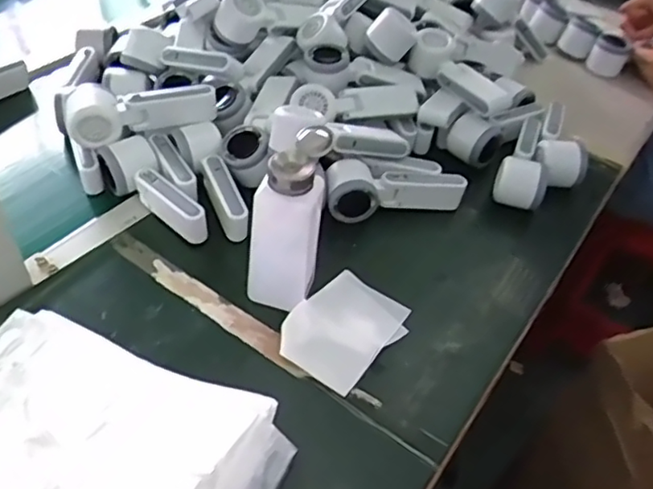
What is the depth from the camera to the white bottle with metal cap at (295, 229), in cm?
57.3
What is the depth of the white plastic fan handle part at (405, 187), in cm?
72.6
